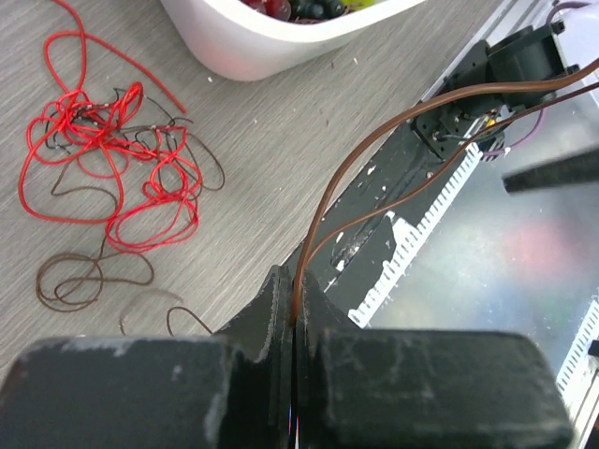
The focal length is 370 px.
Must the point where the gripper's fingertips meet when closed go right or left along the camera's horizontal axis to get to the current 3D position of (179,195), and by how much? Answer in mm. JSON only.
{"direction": "left", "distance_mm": 114}

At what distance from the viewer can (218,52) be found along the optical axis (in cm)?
32.1

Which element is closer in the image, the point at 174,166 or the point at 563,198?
the point at 174,166

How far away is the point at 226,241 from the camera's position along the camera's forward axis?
0.379m

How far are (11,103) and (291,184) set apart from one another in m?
0.264

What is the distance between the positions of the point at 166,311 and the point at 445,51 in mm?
497

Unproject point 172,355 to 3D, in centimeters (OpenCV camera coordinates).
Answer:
(-1.2, 1.2, 3.3)

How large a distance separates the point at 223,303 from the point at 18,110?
250mm

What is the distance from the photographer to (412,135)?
0.482 meters

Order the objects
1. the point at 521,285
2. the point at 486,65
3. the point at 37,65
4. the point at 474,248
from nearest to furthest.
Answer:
the point at 37,65
the point at 486,65
the point at 474,248
the point at 521,285

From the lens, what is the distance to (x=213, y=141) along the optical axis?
37.8 cm

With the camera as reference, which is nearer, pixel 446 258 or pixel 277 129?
pixel 277 129

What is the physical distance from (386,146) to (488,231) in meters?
0.205

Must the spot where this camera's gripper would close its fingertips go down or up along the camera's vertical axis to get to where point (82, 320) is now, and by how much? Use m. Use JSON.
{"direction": "down", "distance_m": 0.065}

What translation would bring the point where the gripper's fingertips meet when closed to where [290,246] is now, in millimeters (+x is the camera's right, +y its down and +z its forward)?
(-7, 4, 257)

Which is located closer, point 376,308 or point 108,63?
point 108,63

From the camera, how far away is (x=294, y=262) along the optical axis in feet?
1.334

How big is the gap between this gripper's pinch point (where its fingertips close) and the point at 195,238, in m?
0.239

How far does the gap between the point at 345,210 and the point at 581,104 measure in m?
0.520

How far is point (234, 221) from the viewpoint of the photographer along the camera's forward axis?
0.383 metres

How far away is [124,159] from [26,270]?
0.413 ft

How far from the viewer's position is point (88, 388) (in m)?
0.031

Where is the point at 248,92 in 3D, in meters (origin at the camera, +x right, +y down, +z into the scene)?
(-0.056, -0.145, 0.396)

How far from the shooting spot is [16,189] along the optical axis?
0.309 m

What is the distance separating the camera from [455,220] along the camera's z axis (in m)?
0.503

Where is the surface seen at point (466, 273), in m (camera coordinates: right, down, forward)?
(0.230, 0.065, 0.506)

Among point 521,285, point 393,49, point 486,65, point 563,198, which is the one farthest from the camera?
point 563,198
